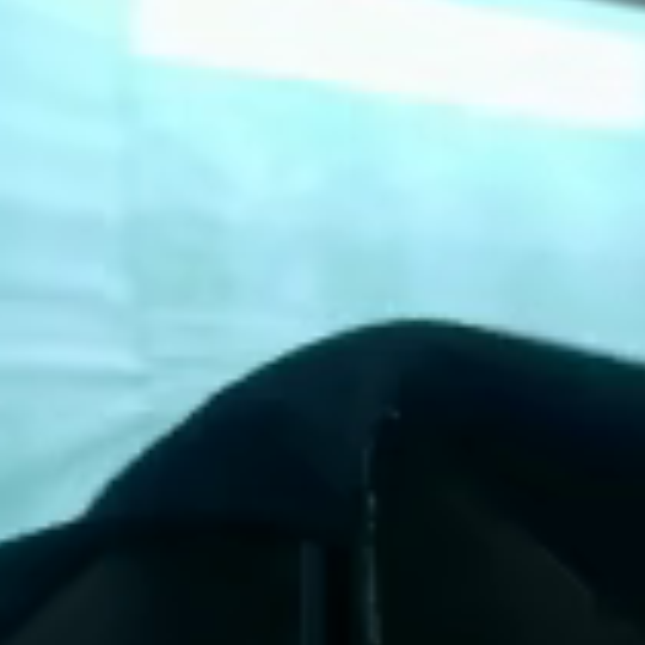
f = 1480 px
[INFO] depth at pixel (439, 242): 60.4 centimeters
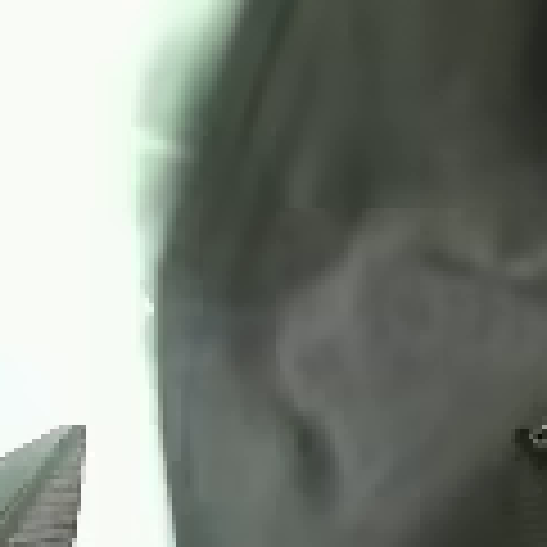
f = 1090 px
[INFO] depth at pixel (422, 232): 21.1 centimeters
